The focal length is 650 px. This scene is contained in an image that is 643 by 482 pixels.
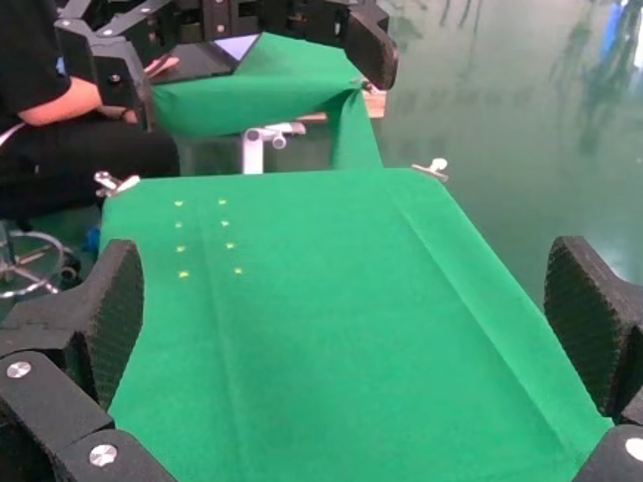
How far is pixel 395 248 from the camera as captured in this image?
963 millimetres

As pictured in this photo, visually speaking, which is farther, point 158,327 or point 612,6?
point 612,6

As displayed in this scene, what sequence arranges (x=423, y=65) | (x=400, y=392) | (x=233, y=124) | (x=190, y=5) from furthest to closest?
(x=423, y=65)
(x=233, y=124)
(x=400, y=392)
(x=190, y=5)

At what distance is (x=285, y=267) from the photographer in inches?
36.20

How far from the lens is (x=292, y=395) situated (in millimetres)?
729

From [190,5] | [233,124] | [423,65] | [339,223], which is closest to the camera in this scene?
[190,5]

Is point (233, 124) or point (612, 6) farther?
point (612, 6)

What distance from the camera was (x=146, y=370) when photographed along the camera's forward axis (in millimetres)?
750

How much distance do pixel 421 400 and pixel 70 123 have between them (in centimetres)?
91.3

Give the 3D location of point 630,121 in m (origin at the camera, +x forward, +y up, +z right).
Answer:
(2.710, 0.504, 1.297)

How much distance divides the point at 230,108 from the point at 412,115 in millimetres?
1385

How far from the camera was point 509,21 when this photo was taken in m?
3.762

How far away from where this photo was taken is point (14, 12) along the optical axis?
1088 mm

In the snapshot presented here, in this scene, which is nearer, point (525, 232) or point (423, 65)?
point (525, 232)

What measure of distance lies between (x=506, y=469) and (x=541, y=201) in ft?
5.572

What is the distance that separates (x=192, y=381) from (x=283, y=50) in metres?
1.135

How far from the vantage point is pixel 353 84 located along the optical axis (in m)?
1.513

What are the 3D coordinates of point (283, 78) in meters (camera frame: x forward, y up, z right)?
(1.506, 0.384, -0.090)

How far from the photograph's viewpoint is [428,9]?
3.933 meters

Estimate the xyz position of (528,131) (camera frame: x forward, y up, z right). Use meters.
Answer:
(2.621, 0.446, 0.841)

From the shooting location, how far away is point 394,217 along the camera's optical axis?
1024 mm

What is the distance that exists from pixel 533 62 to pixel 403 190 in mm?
2476

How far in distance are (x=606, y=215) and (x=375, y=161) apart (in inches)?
41.94
